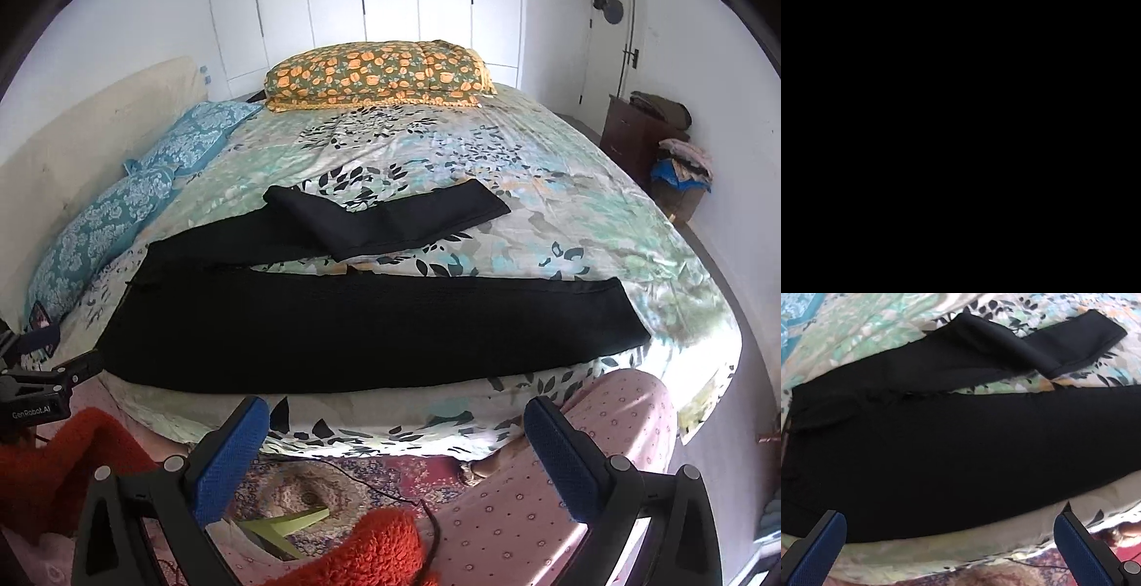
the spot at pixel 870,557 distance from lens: 29.8cm.
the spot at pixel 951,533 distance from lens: 30.1cm.
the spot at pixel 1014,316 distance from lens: 57.8cm.
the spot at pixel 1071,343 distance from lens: 47.8cm.
